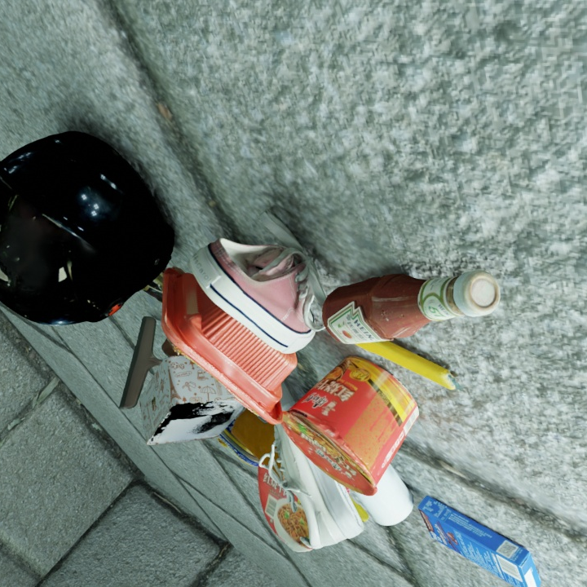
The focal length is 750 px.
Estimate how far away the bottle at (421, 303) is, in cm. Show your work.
Opposite edges: (323, 322), (499, 286)
True span ≈ 15.5 cm
Apparent span = √((499 - 323)² + (322 - 286)²) = 180 px
Depth = focal length · true span / apparent span = 750 · 15.5 / 180 = 64.6 cm
